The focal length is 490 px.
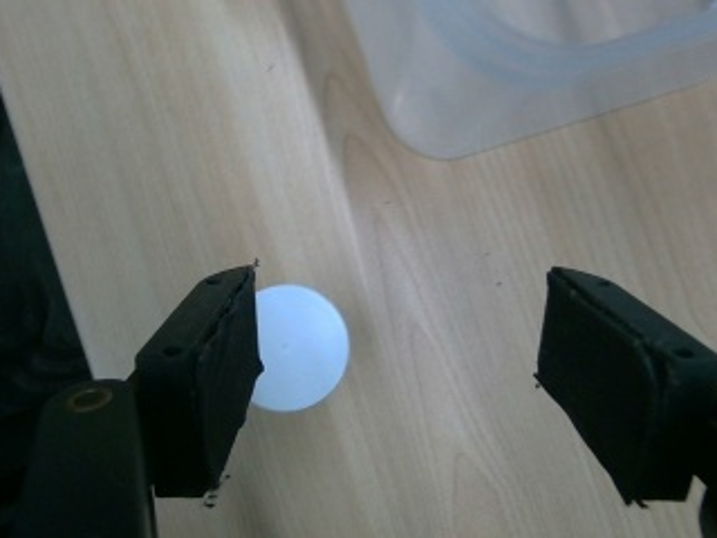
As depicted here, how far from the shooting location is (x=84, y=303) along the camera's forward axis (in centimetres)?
20.2

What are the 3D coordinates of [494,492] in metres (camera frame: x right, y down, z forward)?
(0.060, 0.098, 0.214)

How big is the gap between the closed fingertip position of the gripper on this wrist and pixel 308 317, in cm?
5.2

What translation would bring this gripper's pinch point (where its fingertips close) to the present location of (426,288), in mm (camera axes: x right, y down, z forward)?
(22, 2, 103)

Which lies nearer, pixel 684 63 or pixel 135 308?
pixel 135 308

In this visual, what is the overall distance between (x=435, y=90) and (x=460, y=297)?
90mm

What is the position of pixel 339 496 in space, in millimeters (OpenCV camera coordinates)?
(-8, 97, 207)

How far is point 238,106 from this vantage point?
8.34 inches

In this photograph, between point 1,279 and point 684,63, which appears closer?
point 684,63

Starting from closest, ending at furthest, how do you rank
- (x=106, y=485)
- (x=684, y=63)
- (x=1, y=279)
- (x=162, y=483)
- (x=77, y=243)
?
(x=106, y=485) → (x=162, y=483) → (x=77, y=243) → (x=684, y=63) → (x=1, y=279)

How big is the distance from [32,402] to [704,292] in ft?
1.31

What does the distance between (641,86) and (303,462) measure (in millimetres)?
229

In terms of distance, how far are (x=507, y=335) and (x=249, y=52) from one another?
0.556ft

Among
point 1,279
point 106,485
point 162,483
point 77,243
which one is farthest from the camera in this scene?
point 1,279

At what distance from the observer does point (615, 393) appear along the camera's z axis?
0.08 meters

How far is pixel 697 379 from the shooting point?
6.8 cm

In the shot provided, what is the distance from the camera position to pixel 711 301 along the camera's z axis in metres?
0.23

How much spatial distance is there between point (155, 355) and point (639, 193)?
23.1 centimetres

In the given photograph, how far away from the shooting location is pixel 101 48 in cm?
20.7

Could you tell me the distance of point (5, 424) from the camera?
13.40 inches

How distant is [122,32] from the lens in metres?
0.21

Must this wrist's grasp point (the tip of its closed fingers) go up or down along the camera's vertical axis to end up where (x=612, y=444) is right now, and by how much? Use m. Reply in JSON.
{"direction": "down", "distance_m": 0.023}

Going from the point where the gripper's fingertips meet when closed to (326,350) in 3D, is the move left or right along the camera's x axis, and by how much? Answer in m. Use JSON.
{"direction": "left", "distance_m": 0.019}

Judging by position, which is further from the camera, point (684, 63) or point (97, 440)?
point (684, 63)

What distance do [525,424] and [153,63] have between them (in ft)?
0.74

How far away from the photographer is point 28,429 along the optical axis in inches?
13.51

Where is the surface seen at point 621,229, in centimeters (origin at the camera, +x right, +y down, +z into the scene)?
(12.3, -1.8, 22.6)
